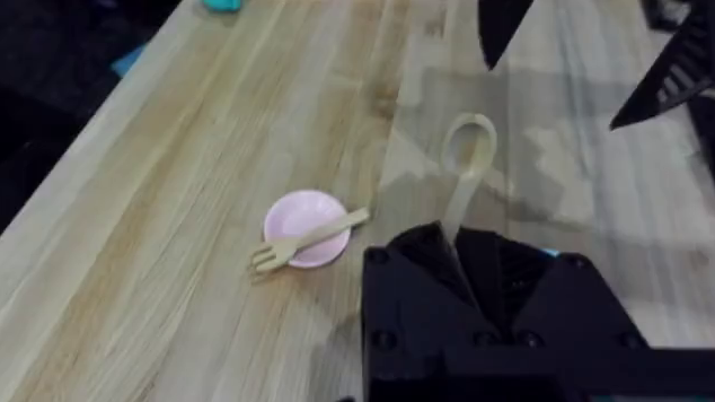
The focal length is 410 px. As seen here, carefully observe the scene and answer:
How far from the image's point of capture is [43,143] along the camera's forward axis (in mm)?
1365

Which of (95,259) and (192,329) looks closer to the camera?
(192,329)

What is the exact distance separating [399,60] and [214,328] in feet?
1.294

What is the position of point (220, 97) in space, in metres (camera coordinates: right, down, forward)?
(-0.157, -0.118, 0.470)

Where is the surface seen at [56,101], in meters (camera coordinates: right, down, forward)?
(-1.128, -0.374, 1.534)

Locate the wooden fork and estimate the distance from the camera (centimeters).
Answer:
(307,239), 36.4 centimeters

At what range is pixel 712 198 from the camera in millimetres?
464

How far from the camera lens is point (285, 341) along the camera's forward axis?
0.331 m

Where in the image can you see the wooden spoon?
(464, 167)

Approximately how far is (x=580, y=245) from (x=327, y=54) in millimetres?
370

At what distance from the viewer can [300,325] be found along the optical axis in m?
0.339

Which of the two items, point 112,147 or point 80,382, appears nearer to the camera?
point 80,382

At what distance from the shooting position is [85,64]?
5.427ft

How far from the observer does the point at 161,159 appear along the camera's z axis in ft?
1.361

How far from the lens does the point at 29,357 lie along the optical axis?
30.4 cm

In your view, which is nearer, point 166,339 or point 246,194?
point 166,339

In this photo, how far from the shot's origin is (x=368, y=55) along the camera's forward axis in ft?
1.766

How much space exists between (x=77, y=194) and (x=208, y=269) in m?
0.150

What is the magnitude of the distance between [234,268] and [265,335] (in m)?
0.067
